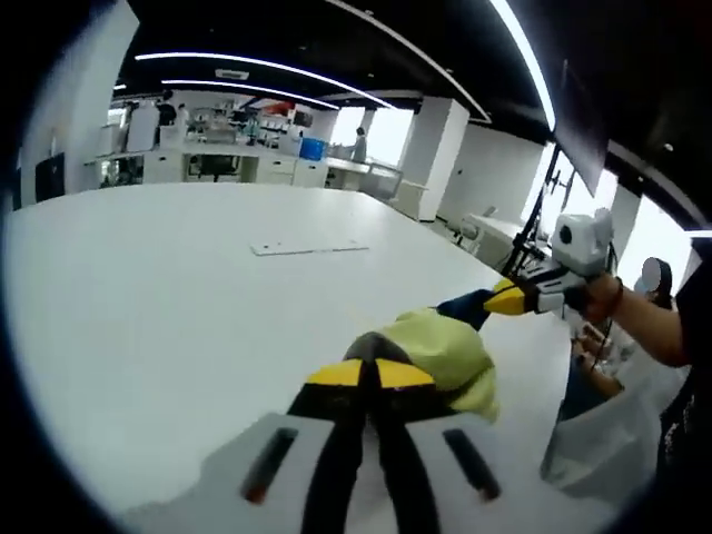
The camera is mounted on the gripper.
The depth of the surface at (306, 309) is 33.9 centimeters.
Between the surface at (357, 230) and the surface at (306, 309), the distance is 41.3 centimeters.
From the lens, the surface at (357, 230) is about 71.1 centimeters away.
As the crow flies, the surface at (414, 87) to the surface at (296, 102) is 390.1 centimeters.
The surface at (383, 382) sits 9.3 centimeters from the camera.
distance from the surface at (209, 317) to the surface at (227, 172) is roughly 315.3 centimeters
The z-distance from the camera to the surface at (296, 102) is 581.7 centimeters.
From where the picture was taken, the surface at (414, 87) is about 390.4 centimeters away.
